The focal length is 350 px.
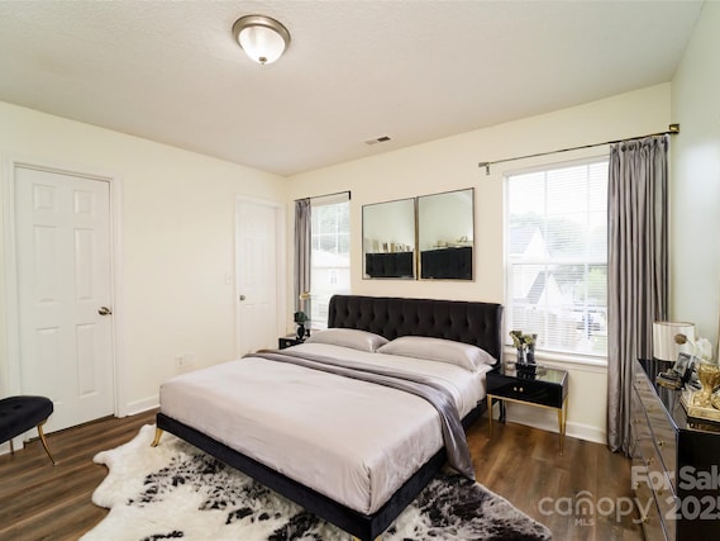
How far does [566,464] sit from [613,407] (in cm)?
59

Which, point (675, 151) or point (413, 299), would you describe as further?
point (413, 299)

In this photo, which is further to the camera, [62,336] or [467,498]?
[62,336]

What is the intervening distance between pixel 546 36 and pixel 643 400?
213cm

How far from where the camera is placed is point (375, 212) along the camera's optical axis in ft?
13.6

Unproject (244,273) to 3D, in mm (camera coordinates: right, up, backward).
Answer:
(-1532, -33, -4607)

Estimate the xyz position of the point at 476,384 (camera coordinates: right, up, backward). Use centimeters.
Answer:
(94, -92, -282)

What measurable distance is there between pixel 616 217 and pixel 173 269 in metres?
4.22

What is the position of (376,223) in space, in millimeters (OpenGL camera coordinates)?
(196, 558, -4139)

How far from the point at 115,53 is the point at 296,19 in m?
1.21

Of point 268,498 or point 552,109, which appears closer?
point 268,498

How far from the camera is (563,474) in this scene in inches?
94.2

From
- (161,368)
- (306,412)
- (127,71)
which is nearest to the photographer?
(306,412)

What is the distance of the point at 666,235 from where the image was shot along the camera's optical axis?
100 inches

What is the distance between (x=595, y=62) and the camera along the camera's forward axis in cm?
231

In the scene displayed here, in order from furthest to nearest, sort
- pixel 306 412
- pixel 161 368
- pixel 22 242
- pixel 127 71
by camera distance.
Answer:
pixel 161 368
pixel 22 242
pixel 127 71
pixel 306 412

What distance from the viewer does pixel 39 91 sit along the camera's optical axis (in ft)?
8.54

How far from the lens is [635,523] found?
195 cm

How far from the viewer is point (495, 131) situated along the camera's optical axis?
3.30m

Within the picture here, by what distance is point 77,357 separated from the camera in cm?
321

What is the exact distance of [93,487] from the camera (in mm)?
2269

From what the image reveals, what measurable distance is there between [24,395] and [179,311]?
141 centimetres

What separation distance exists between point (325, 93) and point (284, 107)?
1.42 feet
